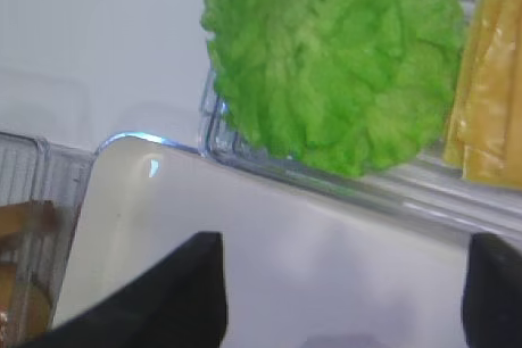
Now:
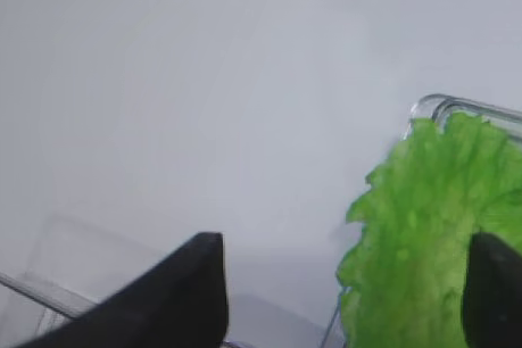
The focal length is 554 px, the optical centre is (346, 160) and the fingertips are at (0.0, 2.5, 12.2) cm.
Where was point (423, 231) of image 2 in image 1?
out of view
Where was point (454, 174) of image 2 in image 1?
out of view
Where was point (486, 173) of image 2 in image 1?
out of view
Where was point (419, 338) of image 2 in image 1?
[277, 77]
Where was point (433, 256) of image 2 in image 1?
[282, 12]
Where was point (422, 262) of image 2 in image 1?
[272, 15]
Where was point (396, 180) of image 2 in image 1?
out of view
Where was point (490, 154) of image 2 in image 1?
out of view
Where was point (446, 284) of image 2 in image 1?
[297, 39]
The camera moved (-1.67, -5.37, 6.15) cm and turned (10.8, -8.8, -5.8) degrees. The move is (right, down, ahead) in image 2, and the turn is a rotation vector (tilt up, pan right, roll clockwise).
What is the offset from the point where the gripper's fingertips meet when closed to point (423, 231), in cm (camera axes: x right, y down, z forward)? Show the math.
In image 1: out of view, so can't triangulate
Depth by eye ≈ 19.2 cm
Right of the camera = (x - centre x) · depth / focal length = (423 - 346) · 19.2 / 554 = 2.7 cm
Down from the camera = (y - centre y) · depth / focal length = (231 - 160) · 19.2 / 554 = 2.5 cm
From the fingertips = (right, down, depth) - fingertips = (2.7, 2.5, 19.2) - (0.0, 2.5, 12.2) = (2.7, 0.0, 7.0) cm
Would the fingertips close on that exact spot? no
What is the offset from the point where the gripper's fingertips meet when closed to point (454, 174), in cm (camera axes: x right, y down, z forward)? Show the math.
In image 1: out of view, so can't triangulate
Depth by eye ≈ 20.3 cm
Right of the camera = (x - centre x) · depth / focal length = (454 - 346) · 20.3 / 554 = 4.0 cm
Down from the camera = (y - centre y) · depth / focal length = (174 - 160) · 20.3 / 554 = 0.5 cm
From the fingertips = (right, down, depth) - fingertips = (4.0, 0.5, 20.3) - (0.0, 2.5, 12.2) = (4.0, -2.0, 8.1) cm
Would the fingertips close on that exact spot? no
